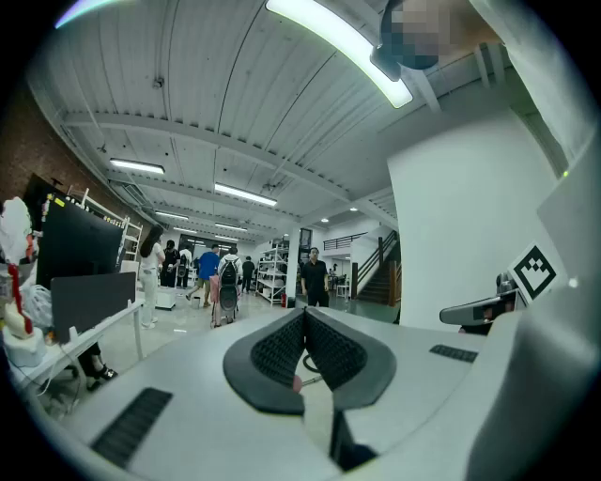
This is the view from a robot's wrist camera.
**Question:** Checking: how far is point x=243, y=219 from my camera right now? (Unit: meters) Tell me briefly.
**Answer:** In camera coordinates, point x=243, y=219 has a depth of 5.132 meters.

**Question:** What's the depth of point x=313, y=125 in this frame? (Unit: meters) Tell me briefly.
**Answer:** Point x=313, y=125 sits 1.390 meters from the camera.

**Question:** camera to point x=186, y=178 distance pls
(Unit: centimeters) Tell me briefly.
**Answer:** The distance between the lens and point x=186, y=178 is 255.6 centimeters.

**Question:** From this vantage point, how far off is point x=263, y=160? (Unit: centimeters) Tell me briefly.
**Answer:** Measured from the camera, point x=263, y=160 is 189.5 centimeters away.

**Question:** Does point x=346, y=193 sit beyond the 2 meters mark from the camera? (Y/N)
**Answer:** Y

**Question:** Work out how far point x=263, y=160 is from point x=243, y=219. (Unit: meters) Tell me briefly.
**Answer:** Taking depth into account, point x=263, y=160 and point x=243, y=219 are 3.664 meters apart.

